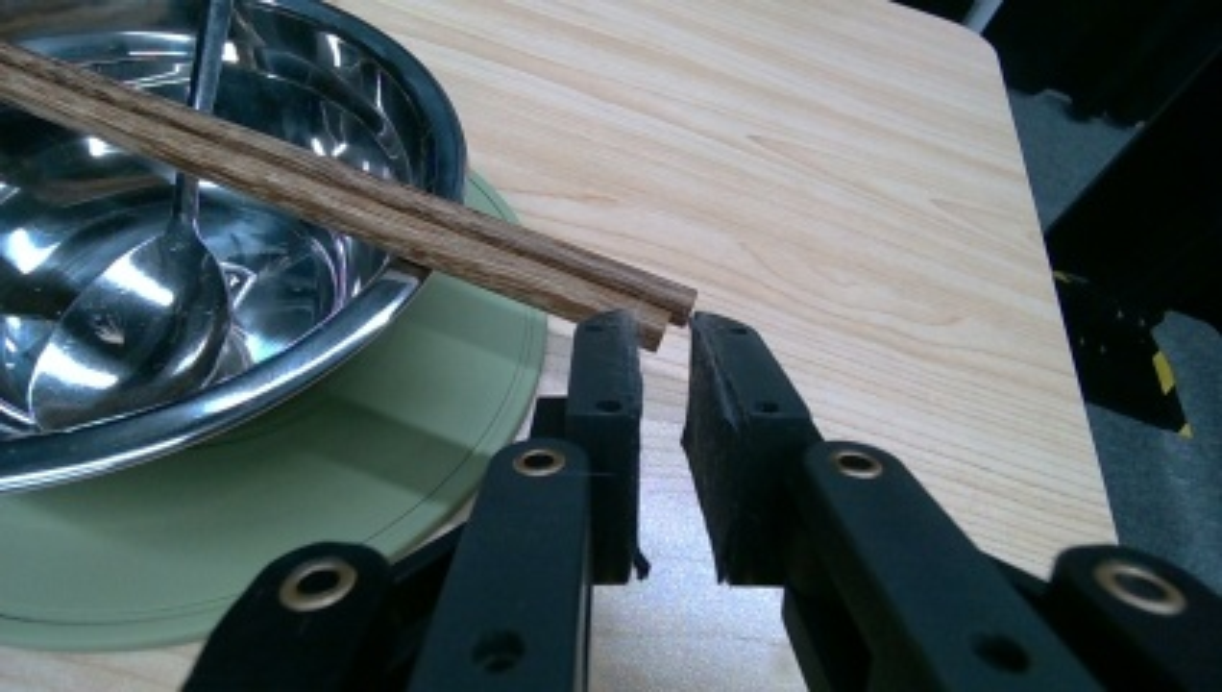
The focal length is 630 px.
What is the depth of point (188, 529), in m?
0.123
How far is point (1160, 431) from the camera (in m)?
1.046
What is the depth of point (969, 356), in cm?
19.7
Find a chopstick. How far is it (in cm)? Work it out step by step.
Position in the image: (540, 269)
Edges: (327, 227), (349, 167)
Size in the image = √((349 - 327)² + (227 - 167)²) = 64 px
Physical size ≈ 1.0 cm
Depth = focal length · physical size / size in the image = 630 · 1.0 / 64 = 9.8 cm
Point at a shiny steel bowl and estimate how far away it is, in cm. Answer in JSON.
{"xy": [324, 85], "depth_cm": 15.6}
